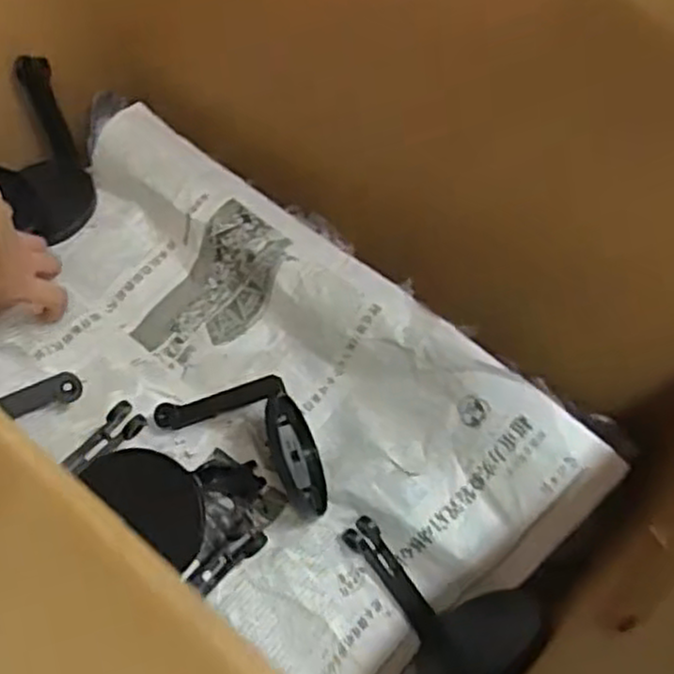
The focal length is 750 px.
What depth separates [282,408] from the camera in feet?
1.97

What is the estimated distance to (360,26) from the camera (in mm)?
612

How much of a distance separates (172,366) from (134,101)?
0.25 metres

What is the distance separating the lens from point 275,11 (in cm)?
61.5

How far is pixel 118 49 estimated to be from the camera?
2.201 feet

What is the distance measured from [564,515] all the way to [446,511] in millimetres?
87

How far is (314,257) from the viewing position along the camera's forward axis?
0.63 metres

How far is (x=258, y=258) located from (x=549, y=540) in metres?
0.32

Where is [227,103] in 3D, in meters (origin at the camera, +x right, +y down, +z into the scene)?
(-0.102, -0.211, 0.713)

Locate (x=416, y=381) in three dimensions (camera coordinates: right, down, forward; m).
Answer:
(0.063, 0.038, 0.602)

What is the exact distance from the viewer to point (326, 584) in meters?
0.55

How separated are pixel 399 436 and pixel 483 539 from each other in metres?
0.10

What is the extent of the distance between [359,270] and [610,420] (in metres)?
0.23

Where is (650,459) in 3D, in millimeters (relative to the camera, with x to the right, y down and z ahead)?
(224, 91, 556)

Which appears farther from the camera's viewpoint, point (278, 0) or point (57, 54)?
point (57, 54)

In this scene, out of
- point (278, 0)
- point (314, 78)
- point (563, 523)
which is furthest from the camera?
point (314, 78)

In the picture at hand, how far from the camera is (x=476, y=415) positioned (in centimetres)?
57.7

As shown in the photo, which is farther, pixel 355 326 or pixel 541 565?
pixel 355 326

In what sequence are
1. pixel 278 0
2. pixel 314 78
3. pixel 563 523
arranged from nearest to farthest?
pixel 563 523 → pixel 278 0 → pixel 314 78

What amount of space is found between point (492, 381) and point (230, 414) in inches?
8.48

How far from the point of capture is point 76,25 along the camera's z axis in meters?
0.65

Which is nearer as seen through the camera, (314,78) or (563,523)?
(563,523)

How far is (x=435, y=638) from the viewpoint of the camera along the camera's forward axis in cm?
56.1
